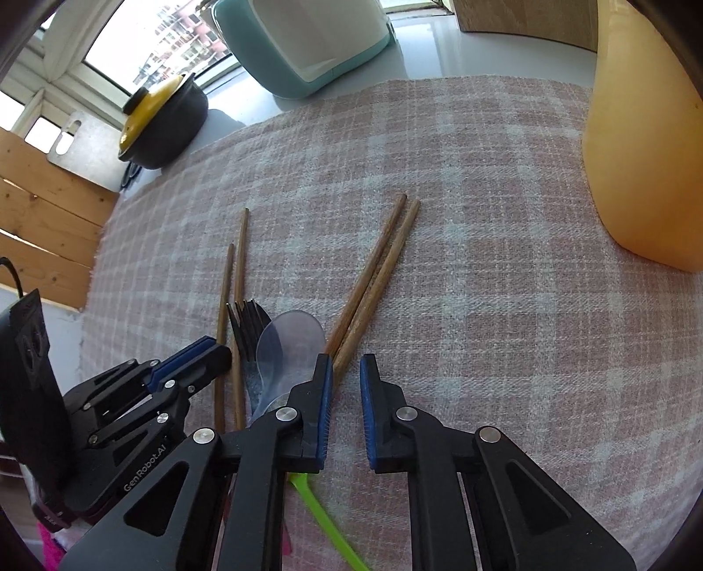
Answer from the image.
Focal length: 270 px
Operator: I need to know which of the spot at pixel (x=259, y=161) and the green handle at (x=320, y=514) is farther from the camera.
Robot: That would be the spot at pixel (x=259, y=161).
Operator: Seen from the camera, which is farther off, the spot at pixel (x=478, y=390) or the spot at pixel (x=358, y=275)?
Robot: The spot at pixel (x=358, y=275), I'd say.
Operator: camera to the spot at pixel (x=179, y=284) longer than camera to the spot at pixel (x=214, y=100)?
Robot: no
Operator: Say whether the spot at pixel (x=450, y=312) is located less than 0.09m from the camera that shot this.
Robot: no
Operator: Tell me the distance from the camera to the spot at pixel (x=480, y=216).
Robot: 0.128m or so.
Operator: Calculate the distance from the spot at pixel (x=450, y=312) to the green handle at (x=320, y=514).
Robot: Just about 0.137m.
